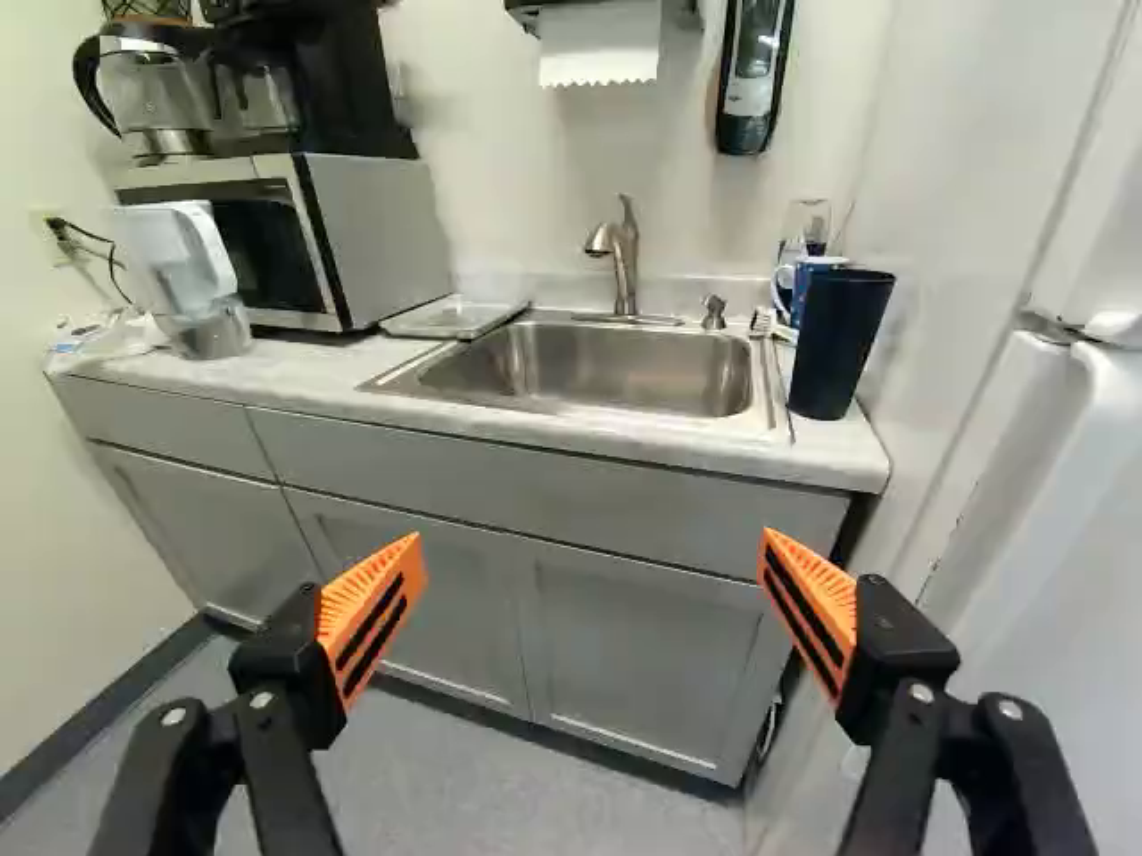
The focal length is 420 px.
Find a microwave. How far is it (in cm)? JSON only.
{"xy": [334, 241], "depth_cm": 75.3}
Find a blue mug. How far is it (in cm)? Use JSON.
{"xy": [794, 277], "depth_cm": 78.7}
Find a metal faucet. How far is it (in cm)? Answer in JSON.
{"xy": [612, 239], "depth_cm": 71.7}
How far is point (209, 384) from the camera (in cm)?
69.1
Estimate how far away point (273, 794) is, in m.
0.083
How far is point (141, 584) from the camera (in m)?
1.054
